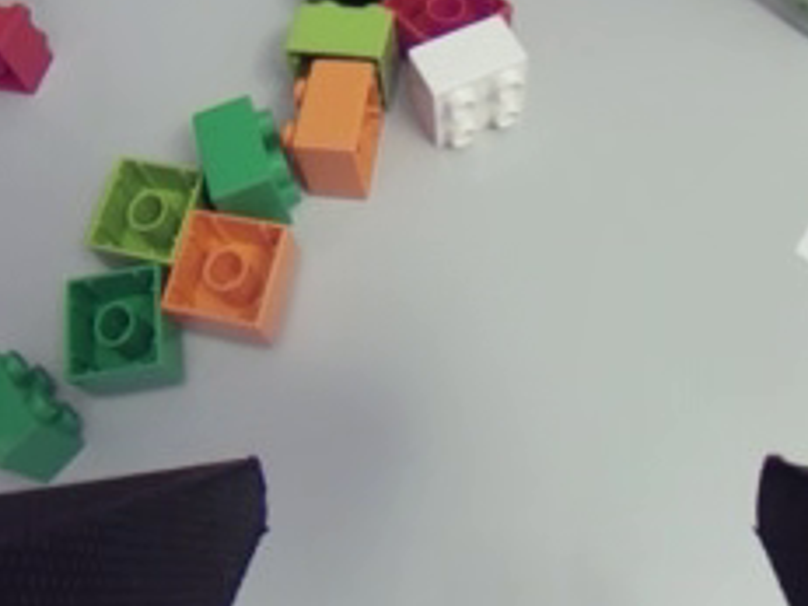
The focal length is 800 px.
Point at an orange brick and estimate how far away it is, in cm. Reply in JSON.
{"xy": [330, 138], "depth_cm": 22.2}
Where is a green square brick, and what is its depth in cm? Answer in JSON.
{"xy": [152, 190], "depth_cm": 22.4}
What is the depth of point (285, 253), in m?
0.222
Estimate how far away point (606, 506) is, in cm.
21.9
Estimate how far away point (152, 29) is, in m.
0.273
